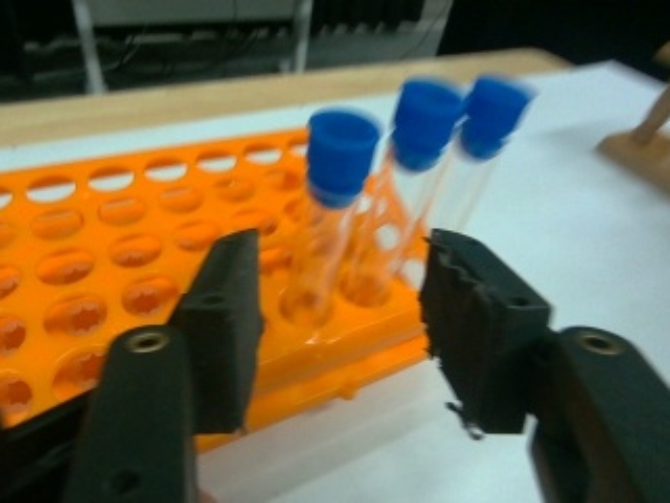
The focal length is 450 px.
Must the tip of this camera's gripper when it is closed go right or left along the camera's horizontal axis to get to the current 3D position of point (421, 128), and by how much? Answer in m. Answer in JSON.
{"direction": "right", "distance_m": 0.018}

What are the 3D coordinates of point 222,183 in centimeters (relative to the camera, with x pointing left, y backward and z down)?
(4.8, -19.0, -2.9)

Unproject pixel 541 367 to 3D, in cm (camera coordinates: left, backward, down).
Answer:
(-3.2, -7.4, 1.8)

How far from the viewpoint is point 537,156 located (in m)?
0.354

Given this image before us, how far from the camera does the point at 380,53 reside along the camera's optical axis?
7.199ft

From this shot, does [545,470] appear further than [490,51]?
No

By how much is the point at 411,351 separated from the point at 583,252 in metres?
0.156

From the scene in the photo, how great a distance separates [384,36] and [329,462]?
8.238ft

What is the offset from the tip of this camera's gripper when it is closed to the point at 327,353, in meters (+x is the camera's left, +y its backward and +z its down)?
(0.004, -0.030, 0.025)

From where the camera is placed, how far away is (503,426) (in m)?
0.080

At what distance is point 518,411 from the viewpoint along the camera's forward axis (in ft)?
0.259

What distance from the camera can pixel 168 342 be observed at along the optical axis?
0.068 m

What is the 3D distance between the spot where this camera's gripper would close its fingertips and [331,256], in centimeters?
1.3

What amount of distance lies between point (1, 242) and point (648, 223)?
0.358m

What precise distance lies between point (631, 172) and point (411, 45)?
7.289ft

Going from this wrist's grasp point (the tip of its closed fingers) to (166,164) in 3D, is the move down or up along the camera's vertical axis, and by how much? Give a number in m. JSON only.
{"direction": "up", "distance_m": 0.045}

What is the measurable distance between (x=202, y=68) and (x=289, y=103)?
1.569 metres

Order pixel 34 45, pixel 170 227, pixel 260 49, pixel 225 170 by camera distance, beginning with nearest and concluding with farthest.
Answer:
1. pixel 170 227
2. pixel 225 170
3. pixel 34 45
4. pixel 260 49

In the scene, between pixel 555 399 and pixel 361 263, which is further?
pixel 361 263

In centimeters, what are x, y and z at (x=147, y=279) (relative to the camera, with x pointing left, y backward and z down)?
(6.2, -14.6, 0.9)

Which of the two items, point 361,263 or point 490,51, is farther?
point 490,51

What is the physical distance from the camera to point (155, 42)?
6.071ft

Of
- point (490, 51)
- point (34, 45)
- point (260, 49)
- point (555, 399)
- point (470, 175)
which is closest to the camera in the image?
point (555, 399)

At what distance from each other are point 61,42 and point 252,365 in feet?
7.035

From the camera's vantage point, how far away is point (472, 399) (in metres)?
0.079

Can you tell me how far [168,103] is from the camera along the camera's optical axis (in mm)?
364

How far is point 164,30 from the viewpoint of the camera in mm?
1855
